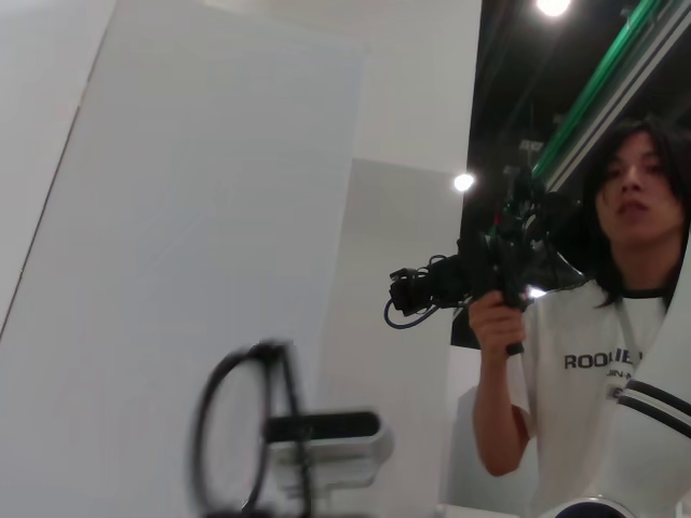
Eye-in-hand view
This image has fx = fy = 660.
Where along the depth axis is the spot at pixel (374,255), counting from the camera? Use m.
1.94

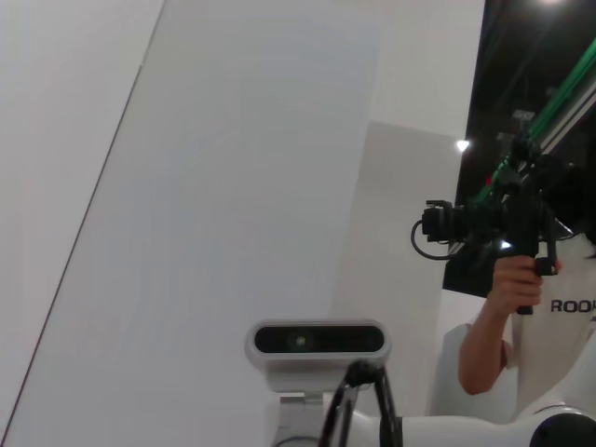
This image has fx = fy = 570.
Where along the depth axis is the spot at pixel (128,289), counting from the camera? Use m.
0.78

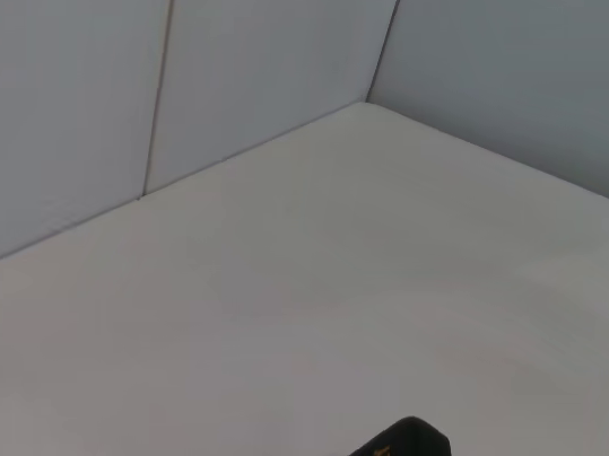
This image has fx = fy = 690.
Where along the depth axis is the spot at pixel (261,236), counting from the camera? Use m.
0.45

